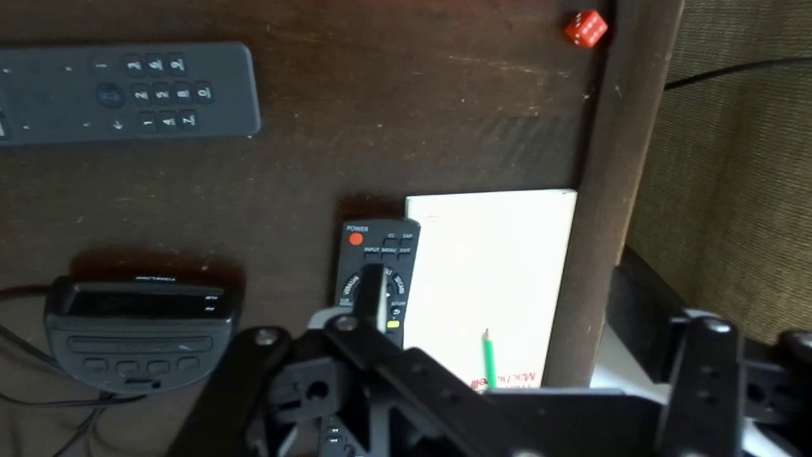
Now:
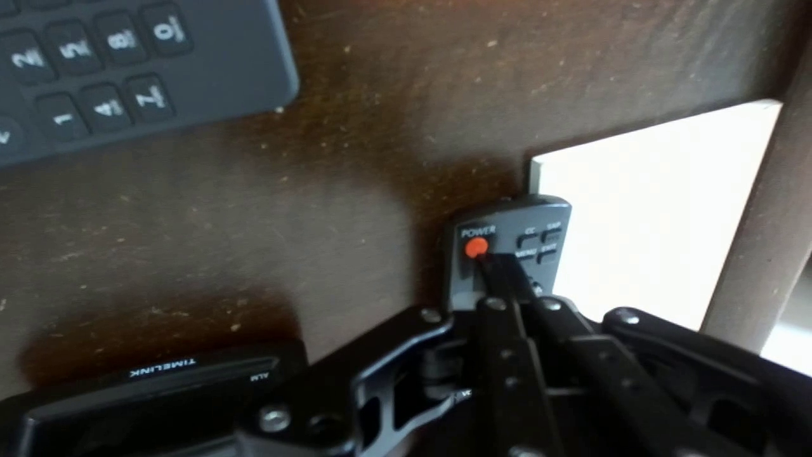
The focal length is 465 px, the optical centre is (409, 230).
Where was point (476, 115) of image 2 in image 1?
[369, 163]
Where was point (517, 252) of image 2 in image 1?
[383, 248]
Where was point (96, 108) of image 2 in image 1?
[164, 120]
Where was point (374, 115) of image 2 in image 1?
[308, 152]
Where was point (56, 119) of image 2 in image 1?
[144, 122]
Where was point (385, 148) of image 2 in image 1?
[312, 172]
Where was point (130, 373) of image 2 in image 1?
[136, 277]
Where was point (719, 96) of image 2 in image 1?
[534, 181]
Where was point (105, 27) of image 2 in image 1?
[178, 87]
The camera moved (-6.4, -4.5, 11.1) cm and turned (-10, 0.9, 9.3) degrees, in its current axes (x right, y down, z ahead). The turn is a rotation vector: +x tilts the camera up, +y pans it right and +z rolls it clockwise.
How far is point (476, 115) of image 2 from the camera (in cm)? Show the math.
Match in image 1: (369, 163)
Lens distortion: small
Corrected for the turn = (369, 163) rotated by (10, -0.9, -9.3) degrees = (342, 86)
Disparity in x = 342 - 476 = -134 px
Pixels from centre = 342 - 409 = -67 px
Depth = (focal length * move right - pixels from centre * move ahead) / disparity = (465 * (-6.4) - (-67) * 11.1) / (-134) = (-2976 - (-743.7)) / (-134) = -2232.3 / (-134) = 16.7 cm
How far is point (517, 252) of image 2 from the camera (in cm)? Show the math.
Match in image 1: (383, 248)
Lens distortion: small
Corrected for the turn = (383, 248) rotated by (10, -0.9, -9.3) degrees = (372, 171)
Disparity in x = 372 - 517 = -145 px
Pixels from centre = 372 - 409 = -37 px
Depth = (focal length * move right - pixels from centre * move ahead) / disparity = (465 * (-6.4) - (-37) * 11.1) / (-145) = (-2976 - (-410.7)) / (-145) = -2565.3 / (-145) = 17.7 cm
